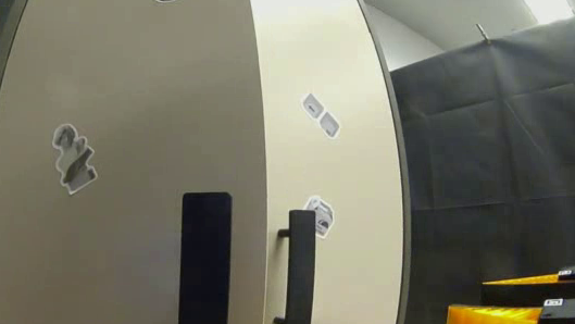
Please tell me the depth of the surface at (95, 71) as seen from the camera. [centimeters] No need to be exact. Write numbers in words.
Twenty-seven centimetres.

am i right that the surface at (354, 8) is further from camera than the surface at (419, 77)
Reply YES or NO.
NO.

What depth does the camera see the surface at (72, 11) at? [centimeters] No need to be exact. Write numbers in words.
Twenty-nine centimetres.

Depth of the surface at (366, 63) from the viewer? [centimeters] No need to be exact. Write numbers in words.
Fifty-two centimetres.

Tell me the distance between the camera and the surface at (444, 223). [centimeters] No need to be exact. Write numbers in words.
One hundred fifteen centimetres.

What's the range from the camera to the surface at (385, 22)? [centimeters] No need to be exact. Write numbers in words.
Two hundred twenty-five centimetres.

Please determine how far apart the surface at (366, 63) and the surface at (385, 22) are. [centimeters] No need to be exact. Write numbers in words.
Two hundred six centimetres.

What is the true 3D distance from the surface at (419, 77) to the surface at (354, 8)? [centimeters] No need to be exact. Write numbers in words.
Eighty-three centimetres.

